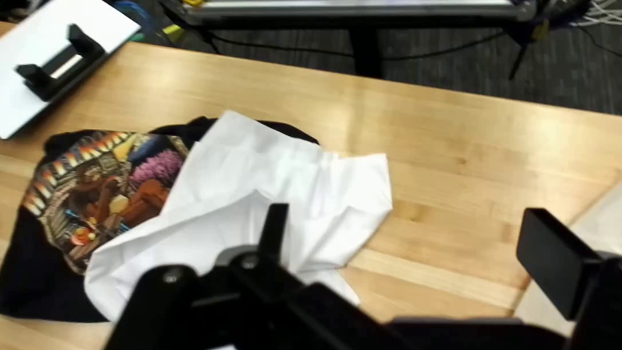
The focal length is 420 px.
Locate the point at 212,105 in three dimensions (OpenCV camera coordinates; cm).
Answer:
(-15.8, -11.2, 68.1)

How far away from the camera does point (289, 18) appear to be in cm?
68.6

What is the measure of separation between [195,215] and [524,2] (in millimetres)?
544

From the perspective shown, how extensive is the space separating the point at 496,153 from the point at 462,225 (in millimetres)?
112

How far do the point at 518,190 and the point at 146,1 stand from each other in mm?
1992

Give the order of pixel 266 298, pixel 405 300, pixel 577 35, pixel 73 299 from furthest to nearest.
pixel 577 35 > pixel 73 299 > pixel 405 300 > pixel 266 298

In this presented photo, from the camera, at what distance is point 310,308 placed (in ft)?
0.29

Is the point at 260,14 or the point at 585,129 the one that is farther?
the point at 260,14

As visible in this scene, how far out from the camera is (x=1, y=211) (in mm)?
705

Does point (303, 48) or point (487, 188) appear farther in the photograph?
point (303, 48)

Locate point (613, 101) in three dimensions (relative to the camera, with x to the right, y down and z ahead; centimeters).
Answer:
(108.8, -26.4, 146.6)

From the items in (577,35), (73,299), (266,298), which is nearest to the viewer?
(266,298)

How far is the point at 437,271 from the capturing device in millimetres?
533

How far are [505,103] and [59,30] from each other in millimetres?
750

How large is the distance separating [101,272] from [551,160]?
23.98 inches

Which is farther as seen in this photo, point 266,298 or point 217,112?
point 217,112

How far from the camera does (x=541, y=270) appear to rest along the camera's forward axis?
14.1 centimetres

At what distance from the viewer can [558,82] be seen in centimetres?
152.7

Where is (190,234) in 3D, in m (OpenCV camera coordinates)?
(-0.153, 0.076, 0.544)

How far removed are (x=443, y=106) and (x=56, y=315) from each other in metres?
0.63

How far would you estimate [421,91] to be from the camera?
61.3 centimetres

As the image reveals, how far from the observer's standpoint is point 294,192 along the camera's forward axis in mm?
571

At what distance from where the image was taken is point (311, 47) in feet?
5.53
